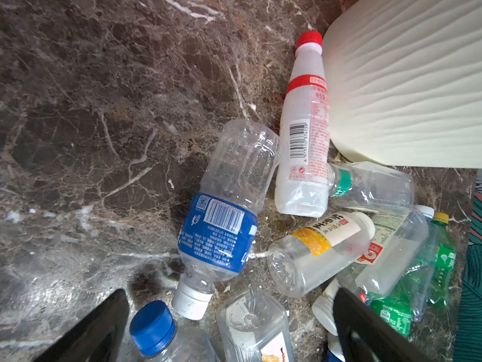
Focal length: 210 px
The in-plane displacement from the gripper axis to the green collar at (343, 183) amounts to 14 centimetres to the right and 3 centimetres down.
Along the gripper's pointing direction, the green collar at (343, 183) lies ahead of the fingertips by 16 centimetres.
